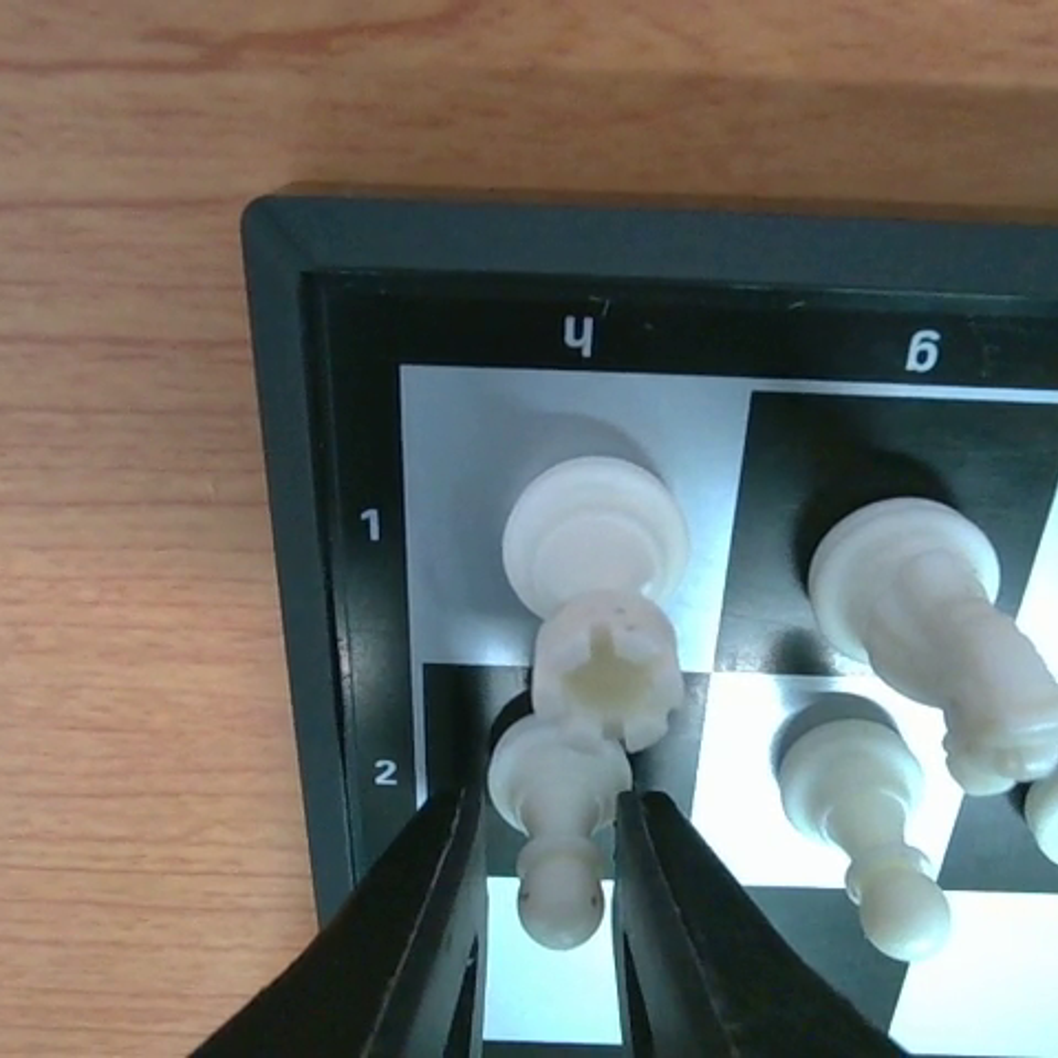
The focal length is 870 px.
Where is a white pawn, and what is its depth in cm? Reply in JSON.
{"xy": [851, 781], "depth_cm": 9.2}
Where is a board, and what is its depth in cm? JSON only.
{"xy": [803, 373], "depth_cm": 8.0}
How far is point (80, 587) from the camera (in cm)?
10.9
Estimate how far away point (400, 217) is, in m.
0.075
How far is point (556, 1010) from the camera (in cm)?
11.7
